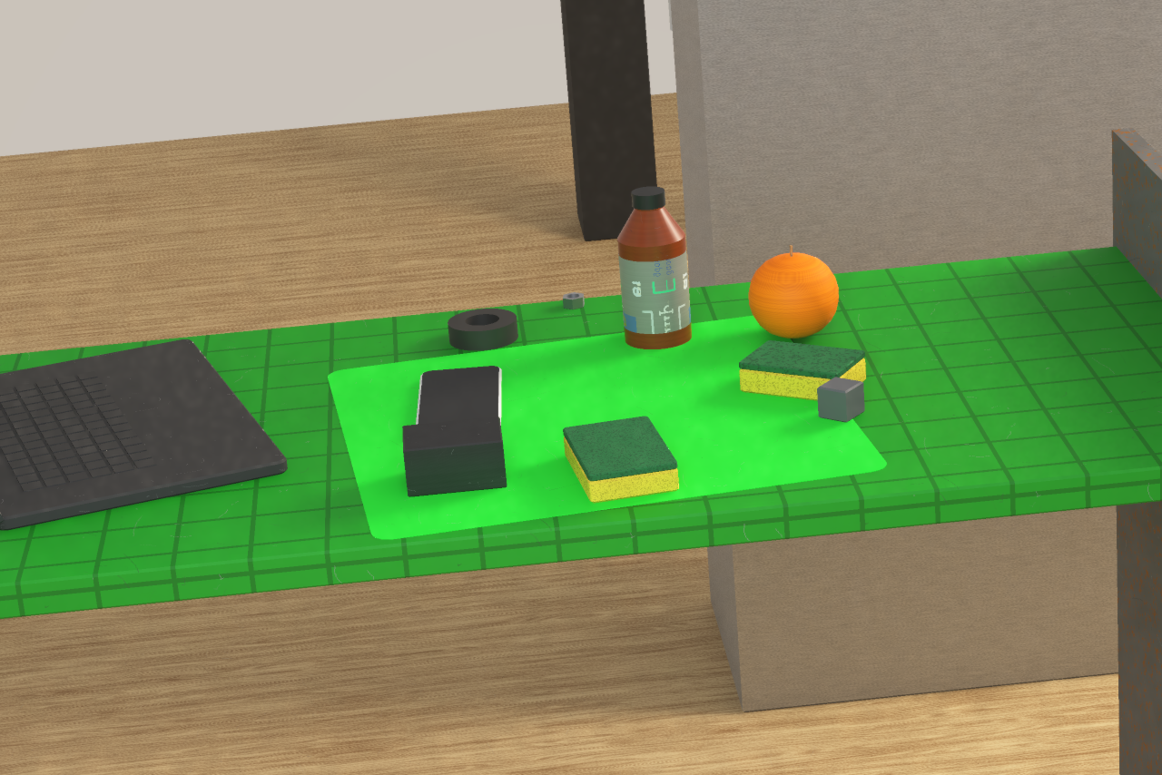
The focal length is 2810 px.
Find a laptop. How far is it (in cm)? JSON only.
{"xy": [123, 434], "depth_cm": 240.6}
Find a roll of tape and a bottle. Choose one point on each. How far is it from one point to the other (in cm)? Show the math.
Roll of tape: at (483, 329), depth ≈ 257.2 cm
Bottle: at (654, 275), depth ≈ 251.7 cm
Difference across the image ≈ 16.2 cm
Depth difference = 257.2 - 251.7 = 5.5 cm
Distance = sqrt(difference across the image^2 + depth difference^2) = sqrt(16.2^2 + 5.5^2) = 17.1 cm
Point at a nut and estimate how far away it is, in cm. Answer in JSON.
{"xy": [573, 300], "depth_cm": 266.3}
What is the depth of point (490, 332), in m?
2.571
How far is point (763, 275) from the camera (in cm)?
251.4
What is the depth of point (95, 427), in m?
2.426
